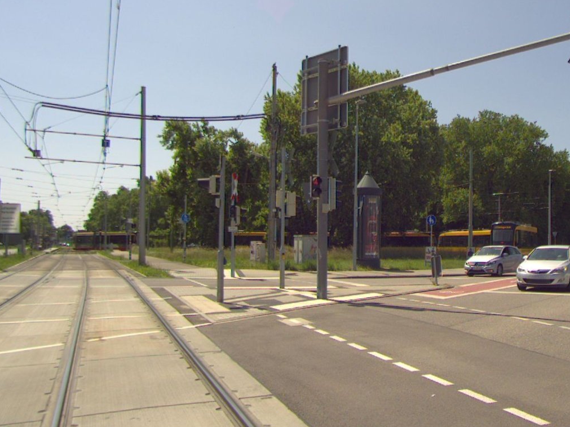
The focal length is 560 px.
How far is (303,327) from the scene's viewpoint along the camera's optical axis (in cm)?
944

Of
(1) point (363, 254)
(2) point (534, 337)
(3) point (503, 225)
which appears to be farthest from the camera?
(3) point (503, 225)

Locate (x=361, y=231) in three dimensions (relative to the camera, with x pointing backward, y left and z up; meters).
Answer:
(-30.92, -4.31, -0.97)

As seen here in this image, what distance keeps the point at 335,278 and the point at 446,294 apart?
7191 mm

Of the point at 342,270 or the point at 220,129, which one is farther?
the point at 220,129

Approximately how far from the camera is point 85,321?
35.3ft

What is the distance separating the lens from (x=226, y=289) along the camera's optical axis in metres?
16.8

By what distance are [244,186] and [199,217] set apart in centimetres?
598

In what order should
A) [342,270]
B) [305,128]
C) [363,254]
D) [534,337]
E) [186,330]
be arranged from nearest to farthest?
[534,337] → [186,330] → [305,128] → [342,270] → [363,254]

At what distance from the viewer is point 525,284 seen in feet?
58.7

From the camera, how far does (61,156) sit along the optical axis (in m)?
32.8

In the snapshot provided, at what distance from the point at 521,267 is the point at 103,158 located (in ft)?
80.5

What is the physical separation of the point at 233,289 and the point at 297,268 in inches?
463

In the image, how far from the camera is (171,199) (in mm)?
59694

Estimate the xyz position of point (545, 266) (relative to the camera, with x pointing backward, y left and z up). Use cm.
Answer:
(-1675, -829, -163)

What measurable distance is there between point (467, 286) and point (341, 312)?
8.07 meters

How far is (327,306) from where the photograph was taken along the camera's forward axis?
1235 cm

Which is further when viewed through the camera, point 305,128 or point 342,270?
point 342,270

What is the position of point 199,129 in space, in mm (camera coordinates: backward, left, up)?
(-56294, 8179, 7830)

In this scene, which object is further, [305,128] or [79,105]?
[79,105]

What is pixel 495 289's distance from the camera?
16.2 metres

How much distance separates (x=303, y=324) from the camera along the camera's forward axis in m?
9.64

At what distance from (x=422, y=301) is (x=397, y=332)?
4299 millimetres
